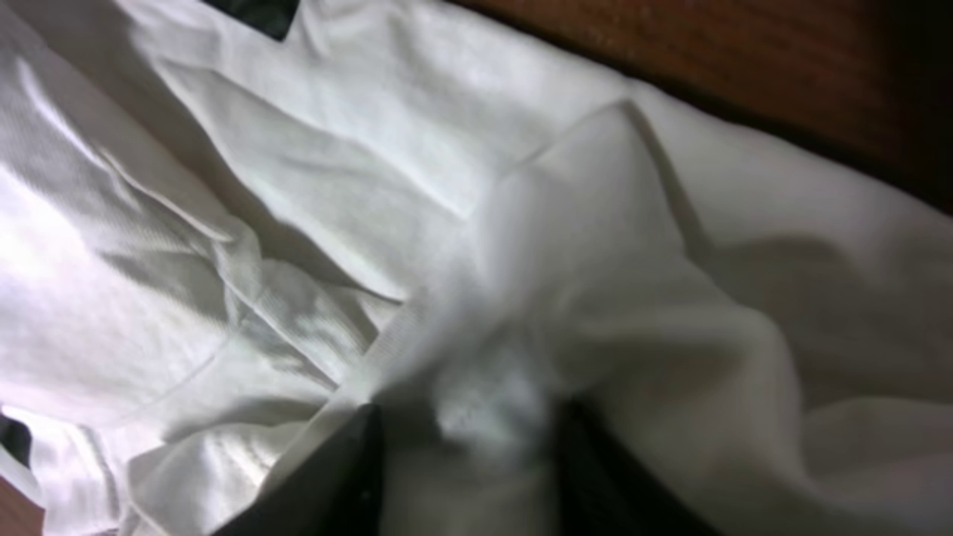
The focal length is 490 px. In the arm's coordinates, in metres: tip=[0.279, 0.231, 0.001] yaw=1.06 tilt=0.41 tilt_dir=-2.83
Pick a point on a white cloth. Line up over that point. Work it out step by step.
White cloth: at (547, 240)
Going straight down, the gripper lands at: (471, 443)
Offset right in the picture ≈ 0.014 m
Offset up in the picture ≈ 0.041 m
Picture right, in the arm's axes = (cos(yaw), sin(yaw)) = (cos(1.06), sin(1.06)) = (0.489, 0.872)
Picture up, in the arm's axes = (-sin(yaw), cos(yaw)) = (-0.872, 0.489)
Move = offset right × picture right + offset up × picture up = 0.014 × (0.489, 0.872) + 0.041 × (-0.872, 0.489) = (-0.029, 0.032) m
Goal = tip + move = (0.279, 0.231) + (-0.029, 0.032) = (0.250, 0.263) m
Distance to move = √((-0.029)² + 0.032²) = 0.043 m
Lined up before moving (within 0.02 m)? 0.043 ≥ 0.02, so no
